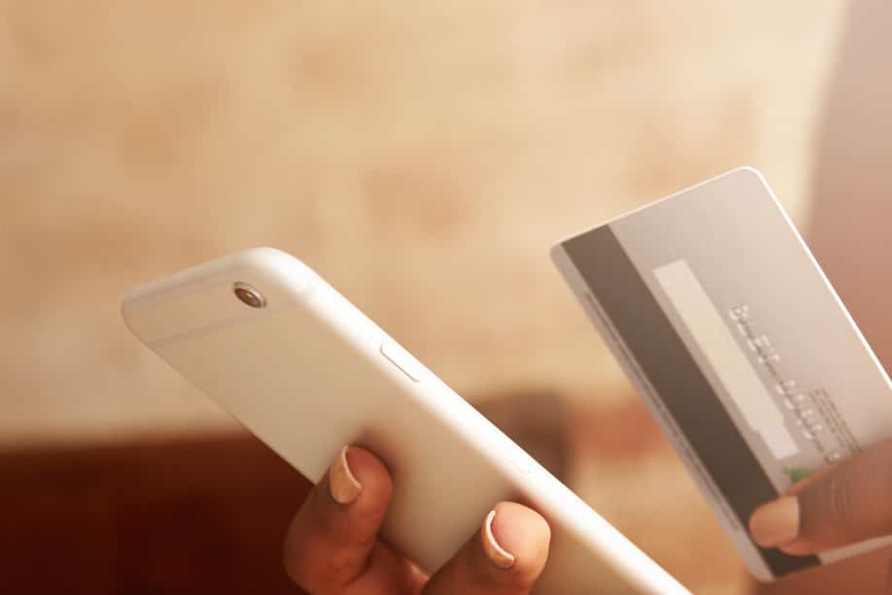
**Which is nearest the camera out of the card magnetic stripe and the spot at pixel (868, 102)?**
The card magnetic stripe.

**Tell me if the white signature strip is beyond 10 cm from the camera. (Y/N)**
Y.

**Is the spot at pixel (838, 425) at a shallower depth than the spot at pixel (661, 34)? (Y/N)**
Y.

